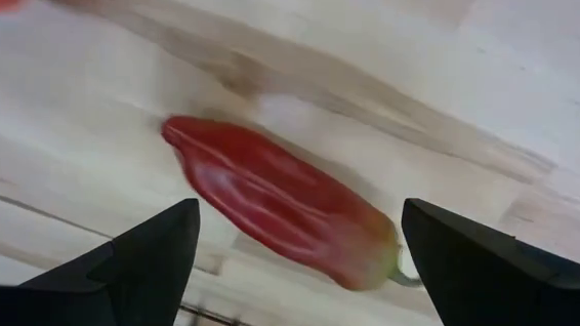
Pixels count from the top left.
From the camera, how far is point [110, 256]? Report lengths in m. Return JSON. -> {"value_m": 0.066}
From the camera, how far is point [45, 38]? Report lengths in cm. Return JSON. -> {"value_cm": 14.8}
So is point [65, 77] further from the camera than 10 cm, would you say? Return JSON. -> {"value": true}
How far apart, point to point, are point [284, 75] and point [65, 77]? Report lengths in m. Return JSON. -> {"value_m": 0.107}
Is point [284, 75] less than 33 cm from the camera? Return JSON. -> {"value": true}
